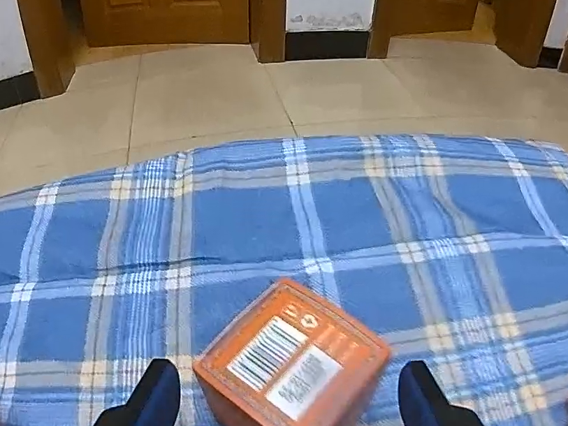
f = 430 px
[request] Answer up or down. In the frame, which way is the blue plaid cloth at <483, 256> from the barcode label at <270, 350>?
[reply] up
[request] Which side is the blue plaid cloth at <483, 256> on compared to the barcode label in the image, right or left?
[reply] right
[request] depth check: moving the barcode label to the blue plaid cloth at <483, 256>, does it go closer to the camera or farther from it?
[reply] farther
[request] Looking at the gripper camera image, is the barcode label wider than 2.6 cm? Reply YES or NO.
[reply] NO
